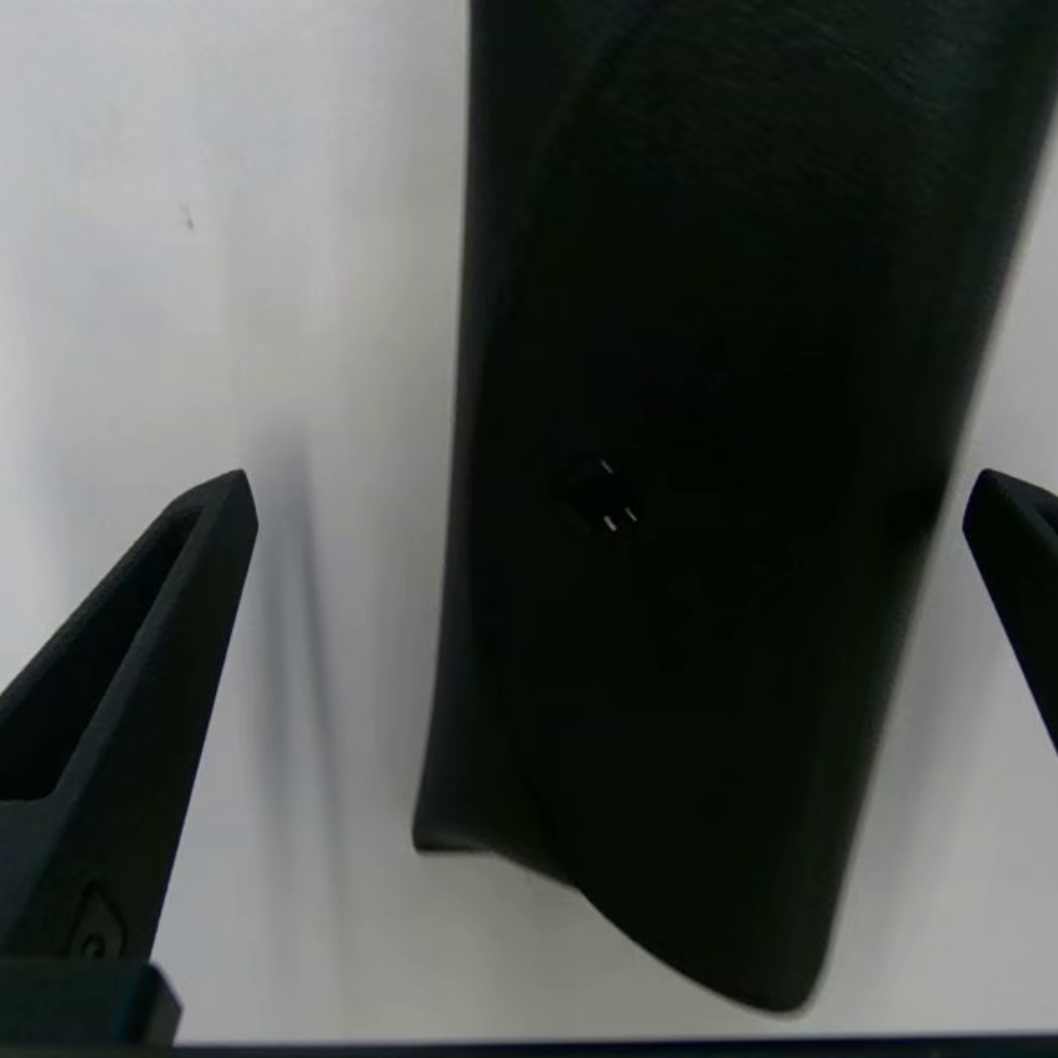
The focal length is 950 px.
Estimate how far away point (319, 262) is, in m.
0.136
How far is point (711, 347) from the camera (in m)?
0.109
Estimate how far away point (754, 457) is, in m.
0.113
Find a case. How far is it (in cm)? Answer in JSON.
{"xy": [742, 294], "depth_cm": 10.6}
